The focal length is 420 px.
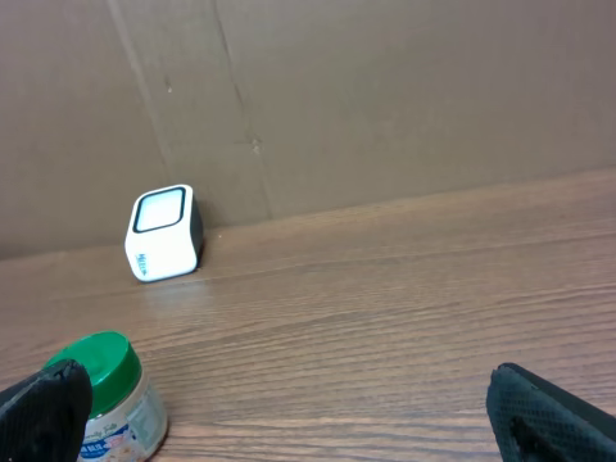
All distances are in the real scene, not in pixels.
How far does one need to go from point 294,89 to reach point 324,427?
1.394 feet

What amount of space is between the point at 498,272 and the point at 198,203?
449 millimetres

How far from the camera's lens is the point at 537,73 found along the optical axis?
51.8cm

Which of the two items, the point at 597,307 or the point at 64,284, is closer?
the point at 597,307

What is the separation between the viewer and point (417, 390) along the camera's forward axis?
1.010 ft

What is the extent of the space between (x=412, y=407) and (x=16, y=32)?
692 millimetres

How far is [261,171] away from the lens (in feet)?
2.04

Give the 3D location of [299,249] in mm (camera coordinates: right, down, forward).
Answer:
(-11, 24, 542)

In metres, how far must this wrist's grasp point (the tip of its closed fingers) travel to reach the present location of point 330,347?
0.28

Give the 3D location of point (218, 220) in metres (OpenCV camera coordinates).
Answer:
(-0.145, -0.018, 0.671)

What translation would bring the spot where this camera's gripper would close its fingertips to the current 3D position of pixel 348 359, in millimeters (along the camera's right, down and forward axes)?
(38, 73, 255)

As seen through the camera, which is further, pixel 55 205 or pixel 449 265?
pixel 55 205

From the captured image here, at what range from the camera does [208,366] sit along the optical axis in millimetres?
377

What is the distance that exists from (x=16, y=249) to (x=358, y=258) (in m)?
0.67

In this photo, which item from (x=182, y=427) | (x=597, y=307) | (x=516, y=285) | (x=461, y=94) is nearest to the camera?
(x=182, y=427)

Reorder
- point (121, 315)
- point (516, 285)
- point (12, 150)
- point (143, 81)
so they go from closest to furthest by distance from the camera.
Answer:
point (516, 285), point (121, 315), point (143, 81), point (12, 150)

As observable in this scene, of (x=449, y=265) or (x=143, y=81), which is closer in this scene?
(x=449, y=265)

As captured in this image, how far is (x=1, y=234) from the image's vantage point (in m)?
0.75

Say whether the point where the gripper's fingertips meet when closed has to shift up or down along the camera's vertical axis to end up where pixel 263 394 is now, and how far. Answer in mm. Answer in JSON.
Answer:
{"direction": "down", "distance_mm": 97}

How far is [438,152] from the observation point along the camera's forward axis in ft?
1.90

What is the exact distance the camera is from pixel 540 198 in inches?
20.67

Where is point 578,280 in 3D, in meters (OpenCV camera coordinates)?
(0.240, 0.044, 0.378)

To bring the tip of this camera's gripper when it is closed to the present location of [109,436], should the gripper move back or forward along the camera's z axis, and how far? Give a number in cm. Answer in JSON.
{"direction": "forward", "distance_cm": 17.5}

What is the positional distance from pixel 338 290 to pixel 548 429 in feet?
1.20

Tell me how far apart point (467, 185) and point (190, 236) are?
15.29 inches

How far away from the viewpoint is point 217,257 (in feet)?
1.88

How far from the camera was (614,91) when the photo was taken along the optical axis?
1.697 ft
